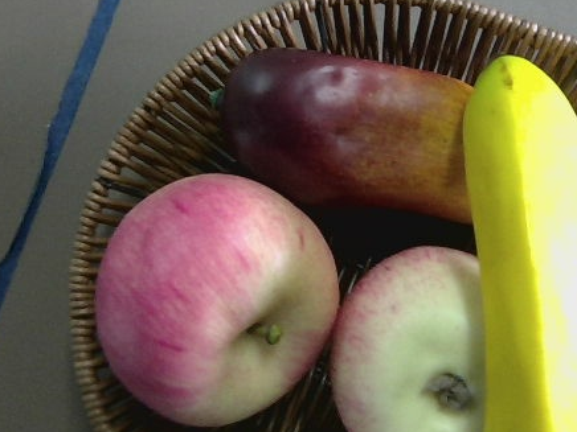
Compared with the banana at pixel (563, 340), is the pink apple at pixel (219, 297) further right or left in the photo?
Left
Would a 100 millimetres gap between the fingers be wide enough for the pink apple?
Yes
